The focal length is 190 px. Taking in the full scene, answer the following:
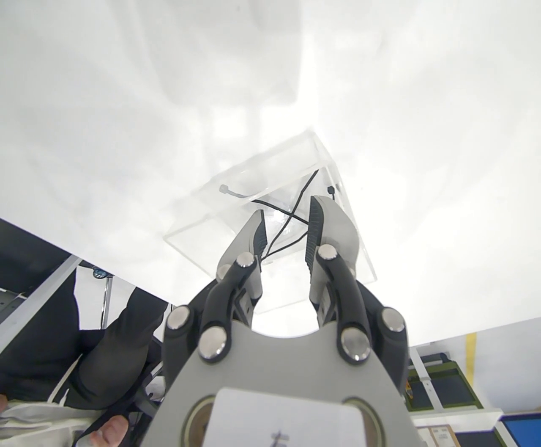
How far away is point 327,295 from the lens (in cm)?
7.7

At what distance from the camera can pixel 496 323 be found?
0.261 m

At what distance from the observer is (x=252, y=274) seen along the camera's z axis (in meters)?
0.082

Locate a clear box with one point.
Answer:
[273,291]

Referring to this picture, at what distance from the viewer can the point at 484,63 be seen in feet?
0.294

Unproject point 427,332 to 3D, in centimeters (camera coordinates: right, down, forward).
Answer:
(20.3, 17.9, 27.3)

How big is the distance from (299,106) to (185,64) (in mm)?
57

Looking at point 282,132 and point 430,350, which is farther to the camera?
point 430,350

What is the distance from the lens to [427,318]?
0.812ft

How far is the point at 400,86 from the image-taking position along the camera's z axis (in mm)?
95

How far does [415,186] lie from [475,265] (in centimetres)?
12.9

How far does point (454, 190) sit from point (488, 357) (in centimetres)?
342.8

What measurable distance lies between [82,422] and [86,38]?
3.820ft

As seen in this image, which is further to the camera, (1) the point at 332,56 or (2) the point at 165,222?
(2) the point at 165,222

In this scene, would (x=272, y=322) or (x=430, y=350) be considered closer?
(x=272, y=322)

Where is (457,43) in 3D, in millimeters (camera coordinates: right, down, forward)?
(78, -75, 86)

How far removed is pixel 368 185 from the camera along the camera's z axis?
0.421ft

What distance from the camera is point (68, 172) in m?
0.119
